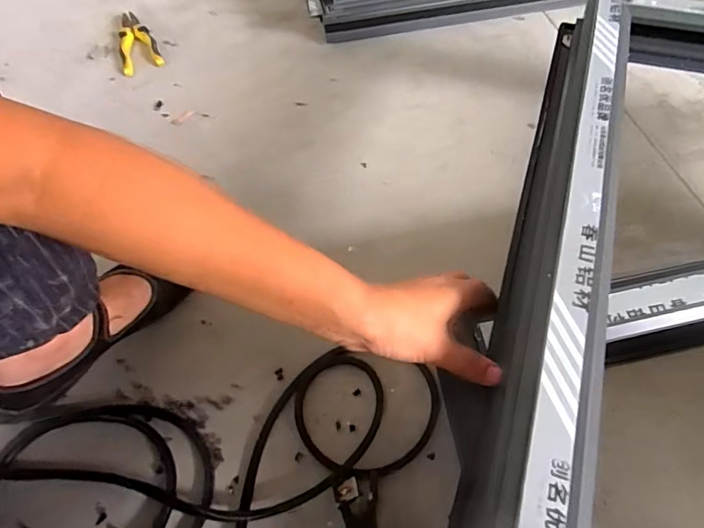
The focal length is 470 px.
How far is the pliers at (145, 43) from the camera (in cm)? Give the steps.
Edge pixels: (119, 19), (134, 71)
True size across the view: about 10.5 cm
Size in pixels = sqrt((134 - 119)^2 + (71 - 19)^2) = 54 px
Distance = focal length * true size / size in pixels = 470 * 10.5 / 54 = 91.4 cm
